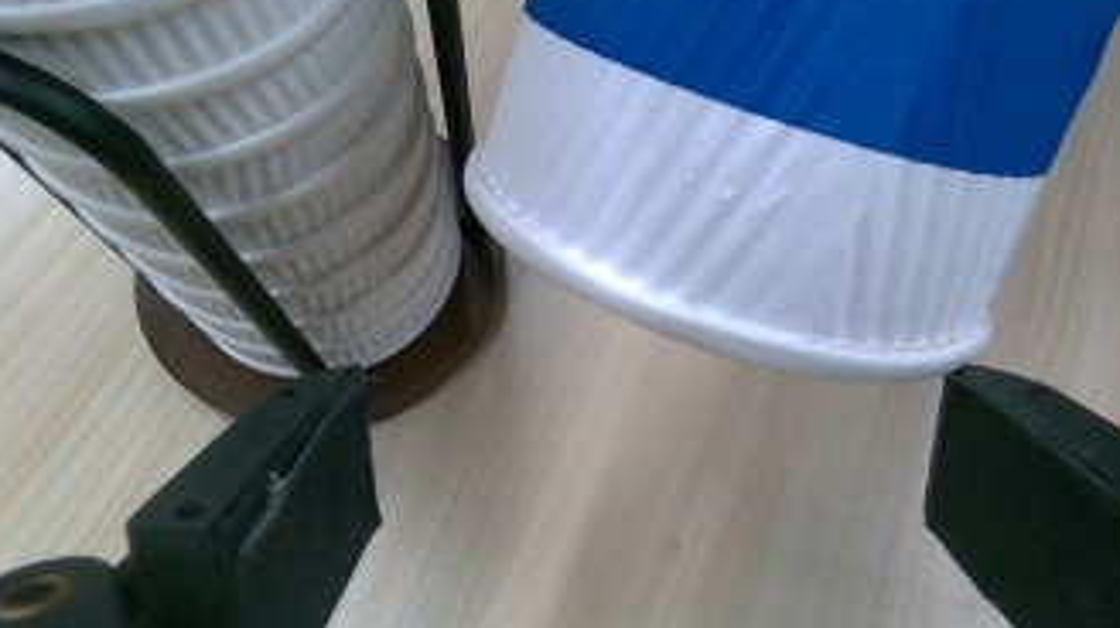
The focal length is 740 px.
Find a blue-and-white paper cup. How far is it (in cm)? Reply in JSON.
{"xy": [770, 148], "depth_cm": 7.2}
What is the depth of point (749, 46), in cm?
6.9
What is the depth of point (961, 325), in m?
0.083
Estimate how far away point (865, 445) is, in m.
0.215
